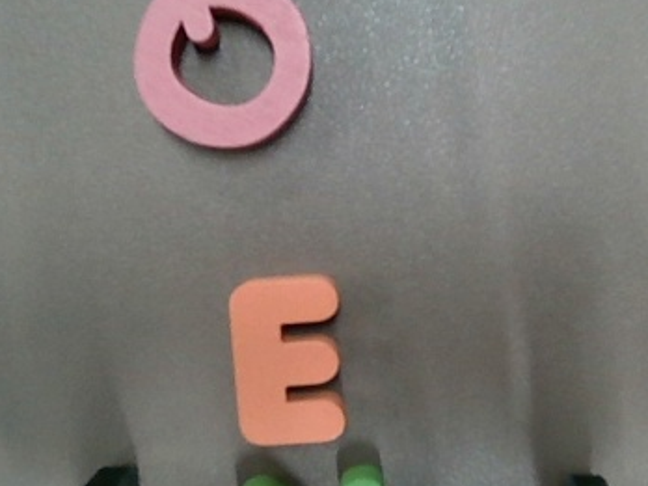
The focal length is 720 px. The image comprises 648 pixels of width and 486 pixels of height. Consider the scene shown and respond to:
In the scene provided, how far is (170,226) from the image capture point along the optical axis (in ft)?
0.479

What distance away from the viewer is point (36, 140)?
5.77 inches

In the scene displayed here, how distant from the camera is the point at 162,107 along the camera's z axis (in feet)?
0.454

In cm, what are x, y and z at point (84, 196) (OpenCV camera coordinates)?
(-4.6, -0.9, 14.7)

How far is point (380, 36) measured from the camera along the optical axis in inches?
5.47

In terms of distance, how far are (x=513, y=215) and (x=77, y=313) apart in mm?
89

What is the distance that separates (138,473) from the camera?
0.497ft

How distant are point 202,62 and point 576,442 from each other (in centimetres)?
10.7

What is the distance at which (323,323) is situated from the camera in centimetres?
14.5

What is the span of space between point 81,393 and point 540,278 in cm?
9.5

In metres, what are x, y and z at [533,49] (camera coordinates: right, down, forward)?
(0.041, -0.038, 0.137)

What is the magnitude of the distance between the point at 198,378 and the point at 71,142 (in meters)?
0.053

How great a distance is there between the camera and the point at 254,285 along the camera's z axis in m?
0.139

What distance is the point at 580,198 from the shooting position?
13.9 cm

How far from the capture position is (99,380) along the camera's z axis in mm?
150

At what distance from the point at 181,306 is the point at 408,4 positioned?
0.074 metres

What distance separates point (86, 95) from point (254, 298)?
2.02 inches

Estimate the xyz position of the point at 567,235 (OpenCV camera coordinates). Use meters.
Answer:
(0.048, -0.001, 0.140)
